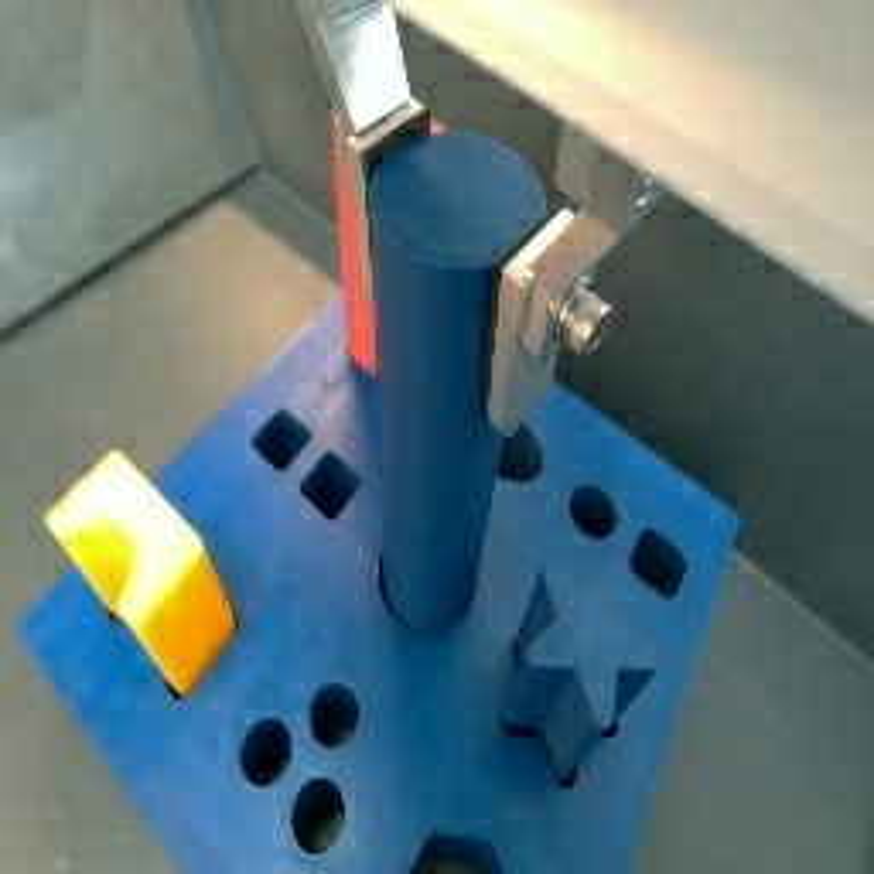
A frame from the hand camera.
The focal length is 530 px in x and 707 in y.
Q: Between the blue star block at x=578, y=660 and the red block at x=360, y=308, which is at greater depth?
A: the red block
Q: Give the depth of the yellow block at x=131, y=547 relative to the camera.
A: around 17.7 centimetres
